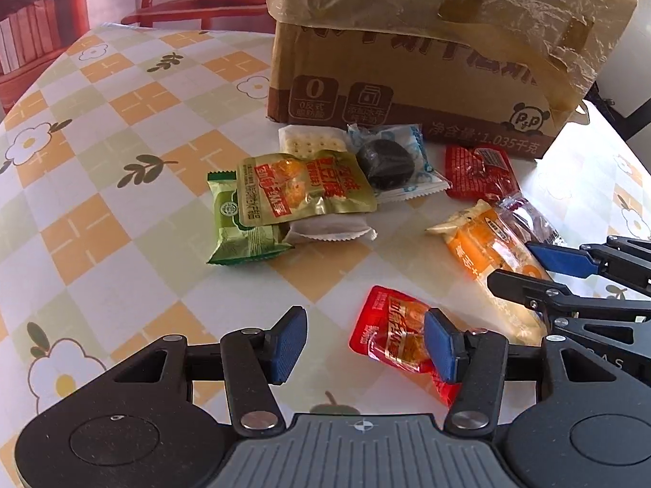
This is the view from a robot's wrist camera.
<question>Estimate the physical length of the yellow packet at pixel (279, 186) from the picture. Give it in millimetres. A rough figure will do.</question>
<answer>84</answer>
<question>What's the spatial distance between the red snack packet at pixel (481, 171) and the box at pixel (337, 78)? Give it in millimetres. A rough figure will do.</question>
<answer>142</answer>
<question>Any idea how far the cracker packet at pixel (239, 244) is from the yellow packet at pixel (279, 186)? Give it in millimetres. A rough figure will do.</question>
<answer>46</answer>
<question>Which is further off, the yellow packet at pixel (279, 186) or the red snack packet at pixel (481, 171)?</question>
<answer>red snack packet</answer>
